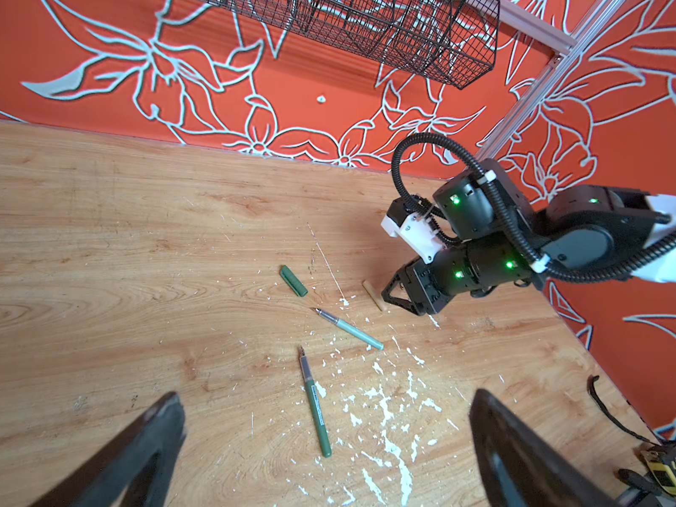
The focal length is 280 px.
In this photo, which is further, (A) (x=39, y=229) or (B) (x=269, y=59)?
(B) (x=269, y=59)

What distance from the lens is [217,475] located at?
28.5 cm

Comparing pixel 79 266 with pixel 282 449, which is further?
pixel 79 266

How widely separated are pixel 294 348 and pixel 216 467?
0.484ft

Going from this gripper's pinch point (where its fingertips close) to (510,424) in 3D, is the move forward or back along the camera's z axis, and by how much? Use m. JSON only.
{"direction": "back", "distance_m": 0.017}

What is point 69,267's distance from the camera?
34.1 centimetres

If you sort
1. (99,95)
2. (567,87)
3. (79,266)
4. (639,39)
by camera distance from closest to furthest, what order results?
(79,266), (99,95), (639,39), (567,87)

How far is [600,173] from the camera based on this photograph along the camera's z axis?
69.6cm

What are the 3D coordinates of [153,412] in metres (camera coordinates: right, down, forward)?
(-0.054, 0.044, 0.081)

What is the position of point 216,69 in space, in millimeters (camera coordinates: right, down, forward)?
(-224, -318, 500)

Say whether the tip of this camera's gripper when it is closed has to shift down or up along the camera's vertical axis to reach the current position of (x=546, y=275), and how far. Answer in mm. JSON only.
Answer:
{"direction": "up", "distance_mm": 27}

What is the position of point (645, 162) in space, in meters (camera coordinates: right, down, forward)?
(0.641, -0.180, 0.632)

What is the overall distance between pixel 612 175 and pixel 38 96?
3.756 feet

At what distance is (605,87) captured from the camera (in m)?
0.678

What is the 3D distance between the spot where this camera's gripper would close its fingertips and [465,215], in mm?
265

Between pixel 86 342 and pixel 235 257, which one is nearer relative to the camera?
pixel 86 342

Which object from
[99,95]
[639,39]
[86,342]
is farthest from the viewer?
[639,39]

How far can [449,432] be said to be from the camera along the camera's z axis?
0.412m

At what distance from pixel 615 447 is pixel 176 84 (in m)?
0.959

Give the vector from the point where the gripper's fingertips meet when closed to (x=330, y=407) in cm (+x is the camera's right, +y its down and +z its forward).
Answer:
(-0.4, 13.5, 27.2)

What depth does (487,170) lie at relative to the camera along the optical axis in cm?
29.7

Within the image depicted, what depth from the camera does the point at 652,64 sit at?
0.614 m

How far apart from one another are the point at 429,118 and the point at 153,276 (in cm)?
71.2

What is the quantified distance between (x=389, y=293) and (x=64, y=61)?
0.639 metres

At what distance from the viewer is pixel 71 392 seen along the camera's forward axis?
10.84 inches

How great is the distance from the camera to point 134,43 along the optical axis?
43.3 cm

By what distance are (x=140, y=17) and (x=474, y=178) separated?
538 mm
